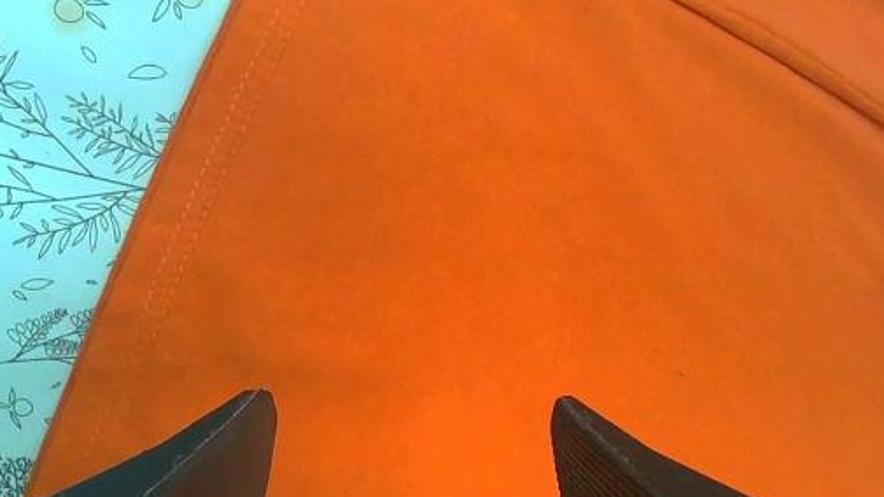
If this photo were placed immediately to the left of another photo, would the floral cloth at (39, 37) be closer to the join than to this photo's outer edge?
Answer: No.
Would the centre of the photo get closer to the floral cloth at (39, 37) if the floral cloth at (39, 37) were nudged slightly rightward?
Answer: Yes.
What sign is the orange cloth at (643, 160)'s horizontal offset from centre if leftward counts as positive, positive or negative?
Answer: Negative.
